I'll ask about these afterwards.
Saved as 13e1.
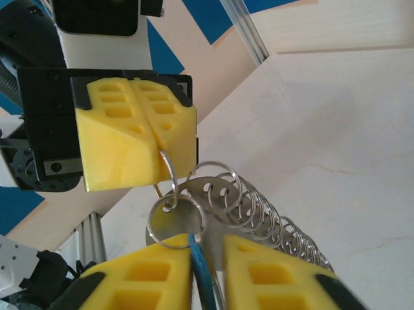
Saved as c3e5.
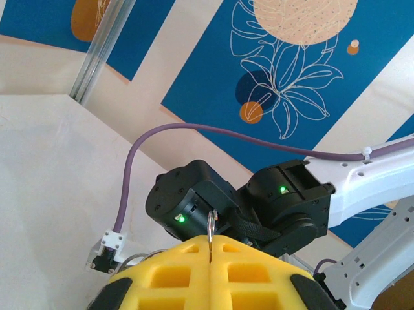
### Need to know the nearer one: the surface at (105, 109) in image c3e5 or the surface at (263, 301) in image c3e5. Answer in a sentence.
Between the surface at (263, 301) in image c3e5 and the surface at (105, 109) in image c3e5, the nearer to the camera turns out to be the surface at (263, 301) in image c3e5.

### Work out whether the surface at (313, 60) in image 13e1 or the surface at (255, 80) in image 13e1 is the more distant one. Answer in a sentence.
In terms of distance to the camera, between the surface at (313, 60) in image 13e1 and the surface at (255, 80) in image 13e1 the larger belongs to the surface at (255, 80) in image 13e1.

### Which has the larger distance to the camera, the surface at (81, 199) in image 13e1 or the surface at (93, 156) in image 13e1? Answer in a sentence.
Between the surface at (81, 199) in image 13e1 and the surface at (93, 156) in image 13e1, the more distant from the lens is the surface at (81, 199) in image 13e1.

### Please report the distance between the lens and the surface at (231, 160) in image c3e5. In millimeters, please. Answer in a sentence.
Relative to the camera, the surface at (231, 160) in image c3e5 sits at a depth of 733 mm.

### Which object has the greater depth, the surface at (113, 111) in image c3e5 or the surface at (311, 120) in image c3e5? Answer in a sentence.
In terms of distance to the camera, between the surface at (113, 111) in image c3e5 and the surface at (311, 120) in image c3e5 the larger belongs to the surface at (113, 111) in image c3e5.

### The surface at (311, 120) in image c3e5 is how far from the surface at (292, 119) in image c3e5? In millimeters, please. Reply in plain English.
Straight-line distance, the surface at (292, 119) in image c3e5 to the surface at (311, 120) in image c3e5: 46 mm.

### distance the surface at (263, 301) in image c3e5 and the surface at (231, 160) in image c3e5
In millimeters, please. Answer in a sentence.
The surface at (231, 160) in image c3e5 lies at a distance from the surface at (263, 301) in image c3e5 of about 676 mm.

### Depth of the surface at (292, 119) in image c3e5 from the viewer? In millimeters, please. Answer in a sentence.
From the lens, the surface at (292, 119) in image c3e5 is about 670 mm away.

